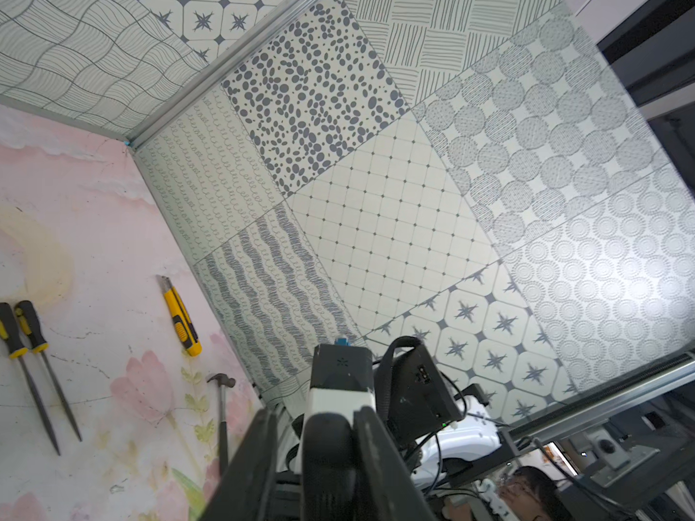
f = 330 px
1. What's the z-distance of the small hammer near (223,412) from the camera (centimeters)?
60.8
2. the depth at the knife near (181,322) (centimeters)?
60.6
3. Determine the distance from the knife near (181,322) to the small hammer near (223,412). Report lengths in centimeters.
17.9
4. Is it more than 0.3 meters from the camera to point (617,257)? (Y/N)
Y
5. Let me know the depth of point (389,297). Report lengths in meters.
0.756
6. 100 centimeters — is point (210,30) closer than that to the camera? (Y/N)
Y
